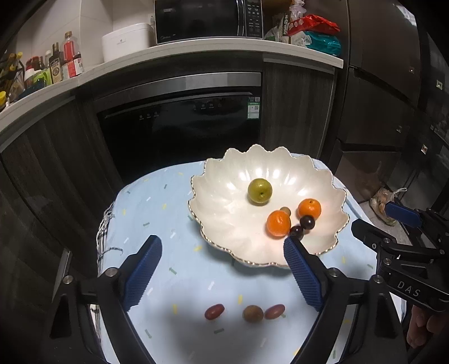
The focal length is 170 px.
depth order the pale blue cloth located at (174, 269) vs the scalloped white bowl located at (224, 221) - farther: scalloped white bowl
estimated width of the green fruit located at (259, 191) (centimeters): 4.6
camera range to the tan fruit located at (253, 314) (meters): 0.178
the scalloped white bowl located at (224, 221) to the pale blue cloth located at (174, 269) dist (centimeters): 12.4
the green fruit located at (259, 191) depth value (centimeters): 31.4
